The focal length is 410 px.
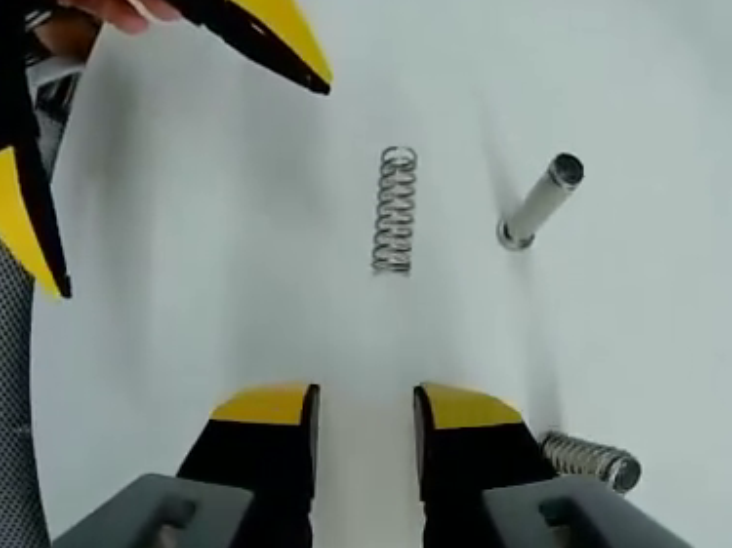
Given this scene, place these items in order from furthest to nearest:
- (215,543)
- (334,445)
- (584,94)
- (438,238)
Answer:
(584,94) → (438,238) → (334,445) → (215,543)

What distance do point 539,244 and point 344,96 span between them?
118 mm

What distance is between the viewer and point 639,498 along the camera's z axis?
0.437ft

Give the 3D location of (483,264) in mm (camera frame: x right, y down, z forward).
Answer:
(48, -3, 167)

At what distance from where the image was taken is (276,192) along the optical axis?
0.178 m

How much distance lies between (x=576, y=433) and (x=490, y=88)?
6.75 inches

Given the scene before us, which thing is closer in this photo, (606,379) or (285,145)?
(606,379)

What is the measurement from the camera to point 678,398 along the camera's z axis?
0.146 m

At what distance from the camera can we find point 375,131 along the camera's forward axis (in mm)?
186

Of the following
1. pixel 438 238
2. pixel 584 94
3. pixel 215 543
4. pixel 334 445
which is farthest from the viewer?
pixel 584 94

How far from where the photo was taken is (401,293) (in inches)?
6.44

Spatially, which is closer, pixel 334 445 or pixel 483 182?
pixel 334 445

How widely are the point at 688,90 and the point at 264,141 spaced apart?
282 mm

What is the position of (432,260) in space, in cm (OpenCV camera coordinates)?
(2.7, -0.5, 16.7)

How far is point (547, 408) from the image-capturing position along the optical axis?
0.149 metres

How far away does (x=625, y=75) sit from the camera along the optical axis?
202 mm

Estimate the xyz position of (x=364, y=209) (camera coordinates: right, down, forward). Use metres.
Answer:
(-0.001, -0.027, 0.175)

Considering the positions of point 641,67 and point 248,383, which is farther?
point 641,67

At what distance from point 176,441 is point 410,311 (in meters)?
0.108

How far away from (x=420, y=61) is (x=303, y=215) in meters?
0.108

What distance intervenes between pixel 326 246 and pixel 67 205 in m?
0.144

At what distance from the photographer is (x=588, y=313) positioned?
16.0 centimetres

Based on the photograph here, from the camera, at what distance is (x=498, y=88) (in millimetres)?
195
